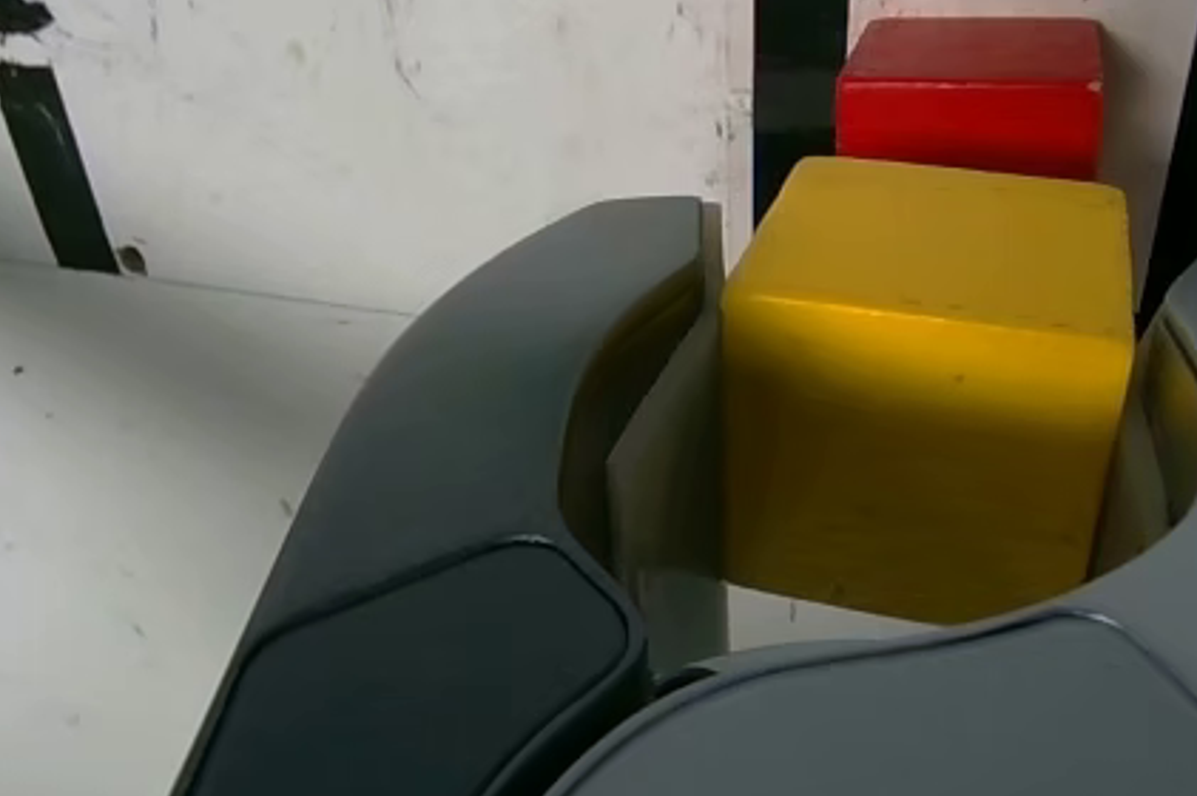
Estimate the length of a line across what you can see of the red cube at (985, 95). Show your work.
Real size ≈ 3.8 cm
Edges: (837, 89), (1101, 100)
Size in the image = √((1101 - 837)² + (100 - 89)²) = 264 px
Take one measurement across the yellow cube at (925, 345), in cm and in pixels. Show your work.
Real size ≈ 5.2 cm
Edges: (897, 614), (944, 168)
Size in the image = √((944 - 897)² + (614 - 168)²) = 448 px
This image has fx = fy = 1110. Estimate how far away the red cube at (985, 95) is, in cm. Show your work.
Depth = focal length · real size / size in the image = 1110 · 3.8 / 264 = 16.0 cm
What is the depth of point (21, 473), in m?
0.35
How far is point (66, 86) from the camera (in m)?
0.27
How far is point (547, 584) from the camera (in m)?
0.07
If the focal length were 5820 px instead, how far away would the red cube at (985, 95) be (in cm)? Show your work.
Depth = focal length · real size / size in the image = 5820 · 3.8 / 264 = 83.8 cm
